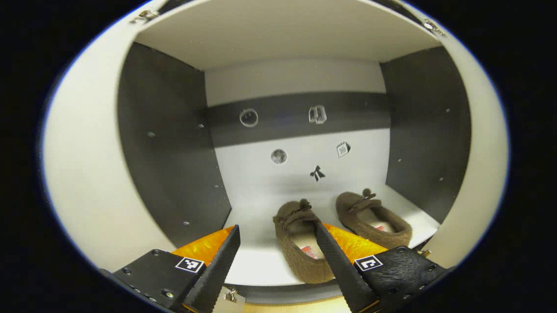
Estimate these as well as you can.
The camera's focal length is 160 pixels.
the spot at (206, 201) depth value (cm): 29.0
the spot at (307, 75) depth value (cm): 32.8
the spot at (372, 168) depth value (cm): 40.2
